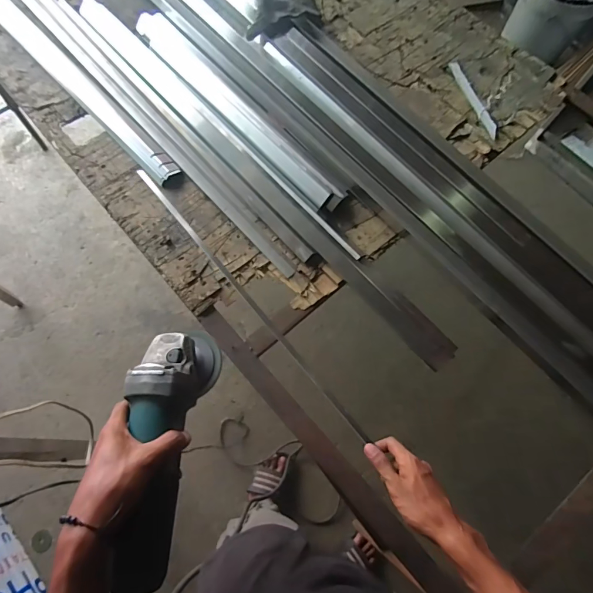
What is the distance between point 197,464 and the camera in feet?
4.01

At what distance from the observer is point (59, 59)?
2.765 ft

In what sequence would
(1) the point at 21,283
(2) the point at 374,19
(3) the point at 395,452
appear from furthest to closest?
(1) the point at 21,283
(2) the point at 374,19
(3) the point at 395,452

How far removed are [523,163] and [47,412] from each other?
7.175 feet

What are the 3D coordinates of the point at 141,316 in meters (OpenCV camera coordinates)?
(-0.605, 0.079, 1.453)

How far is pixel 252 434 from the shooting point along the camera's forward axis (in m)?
1.34

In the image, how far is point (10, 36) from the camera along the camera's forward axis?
0.86m

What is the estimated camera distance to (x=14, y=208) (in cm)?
157.2

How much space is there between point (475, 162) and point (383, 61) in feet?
1.02

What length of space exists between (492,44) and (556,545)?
97.1 cm

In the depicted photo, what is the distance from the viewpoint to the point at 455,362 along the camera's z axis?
1.36 meters

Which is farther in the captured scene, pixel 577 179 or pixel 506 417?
pixel 577 179

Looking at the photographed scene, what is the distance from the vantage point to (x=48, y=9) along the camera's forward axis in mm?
896

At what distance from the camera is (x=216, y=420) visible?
53.42 inches

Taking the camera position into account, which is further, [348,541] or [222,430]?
[222,430]

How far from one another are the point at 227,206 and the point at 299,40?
1.385ft

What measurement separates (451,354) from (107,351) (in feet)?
3.94

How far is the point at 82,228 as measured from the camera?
157.8 cm

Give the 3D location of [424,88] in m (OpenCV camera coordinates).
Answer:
(0.264, -0.438, 0.881)

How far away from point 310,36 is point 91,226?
1.16 meters

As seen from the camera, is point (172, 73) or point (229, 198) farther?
point (172, 73)

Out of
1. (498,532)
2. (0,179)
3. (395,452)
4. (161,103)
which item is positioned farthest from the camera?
(0,179)

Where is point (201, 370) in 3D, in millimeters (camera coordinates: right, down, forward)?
(-126, 98, 494)
